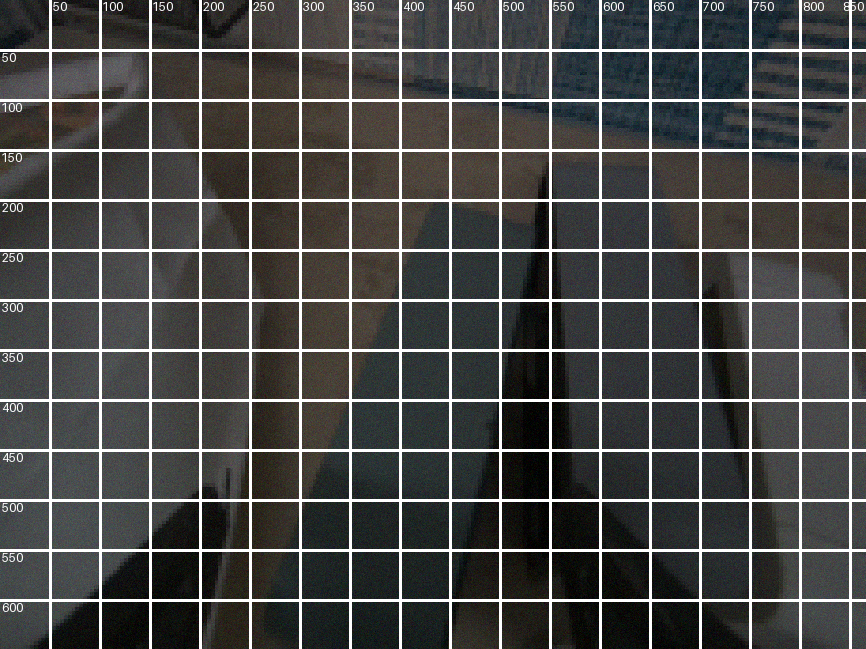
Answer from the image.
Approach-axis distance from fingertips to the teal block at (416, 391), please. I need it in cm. 3.2 cm
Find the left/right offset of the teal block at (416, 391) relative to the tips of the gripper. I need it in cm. 0.6 cm right
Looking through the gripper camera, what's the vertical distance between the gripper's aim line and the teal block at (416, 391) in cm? 0.6 cm up
